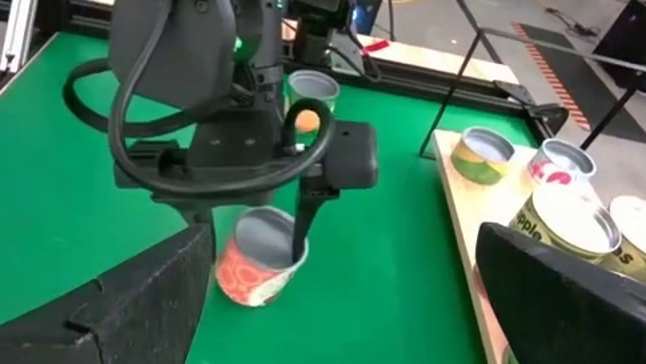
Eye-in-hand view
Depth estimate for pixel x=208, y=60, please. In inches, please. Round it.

Roughly 7 in.

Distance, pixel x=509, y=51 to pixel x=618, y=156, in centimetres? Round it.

Somewhere around 101 cm.

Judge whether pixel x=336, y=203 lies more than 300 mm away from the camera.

Yes.

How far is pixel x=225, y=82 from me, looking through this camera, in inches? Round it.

Looks like 7 in.

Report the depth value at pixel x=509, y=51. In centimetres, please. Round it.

Somewhere near 301 cm.

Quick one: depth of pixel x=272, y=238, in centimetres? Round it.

Approximately 35 cm.

